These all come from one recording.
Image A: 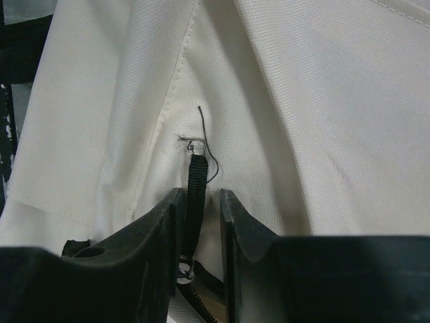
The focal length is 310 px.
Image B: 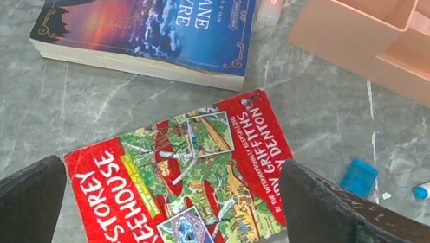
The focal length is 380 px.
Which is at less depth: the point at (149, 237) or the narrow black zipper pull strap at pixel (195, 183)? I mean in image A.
Looking at the point at (149, 237) and the narrow black zipper pull strap at pixel (195, 183), the camera sits closer to the point at (149, 237).
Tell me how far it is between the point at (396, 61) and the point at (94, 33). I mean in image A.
The segment joining the point at (396, 61) and the point at (94, 33) has a length of 13.7 cm.
